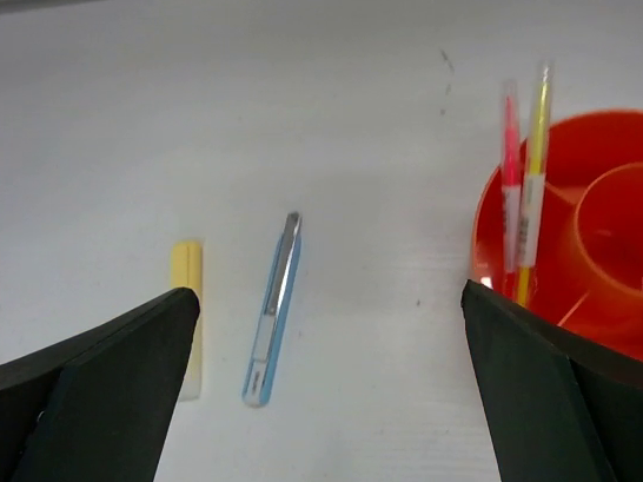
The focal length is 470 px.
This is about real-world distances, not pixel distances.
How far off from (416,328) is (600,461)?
9.96 inches

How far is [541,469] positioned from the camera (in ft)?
0.293

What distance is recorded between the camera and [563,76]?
34.8 centimetres

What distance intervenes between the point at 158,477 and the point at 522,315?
31.2 centimetres

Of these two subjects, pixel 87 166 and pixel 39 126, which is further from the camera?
pixel 39 126

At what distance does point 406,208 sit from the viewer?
34.7 cm

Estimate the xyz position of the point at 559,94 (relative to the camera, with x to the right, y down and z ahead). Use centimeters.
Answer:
(18.3, -11.2, 34.4)

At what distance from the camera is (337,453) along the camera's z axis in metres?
0.306

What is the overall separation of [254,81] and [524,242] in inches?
11.26

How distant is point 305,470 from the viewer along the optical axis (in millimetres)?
308

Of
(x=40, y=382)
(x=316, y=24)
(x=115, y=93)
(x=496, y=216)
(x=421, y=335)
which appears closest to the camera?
(x=40, y=382)

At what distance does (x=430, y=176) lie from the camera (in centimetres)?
35.0

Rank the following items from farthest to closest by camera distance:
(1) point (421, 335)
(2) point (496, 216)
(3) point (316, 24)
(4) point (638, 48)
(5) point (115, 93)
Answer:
(5) point (115, 93) > (3) point (316, 24) > (4) point (638, 48) > (1) point (421, 335) > (2) point (496, 216)

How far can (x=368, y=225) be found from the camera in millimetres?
350

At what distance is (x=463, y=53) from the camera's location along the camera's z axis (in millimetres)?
376

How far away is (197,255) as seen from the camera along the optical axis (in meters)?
0.370

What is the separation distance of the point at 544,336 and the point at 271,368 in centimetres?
25.9

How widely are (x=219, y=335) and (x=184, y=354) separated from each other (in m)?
0.218

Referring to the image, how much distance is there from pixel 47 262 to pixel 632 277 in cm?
44.8

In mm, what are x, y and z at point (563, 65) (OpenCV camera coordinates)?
(189, -137, 351)

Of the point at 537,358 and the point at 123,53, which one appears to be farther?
the point at 123,53

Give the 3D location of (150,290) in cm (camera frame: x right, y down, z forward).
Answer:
(-13.7, 4.0, 37.9)
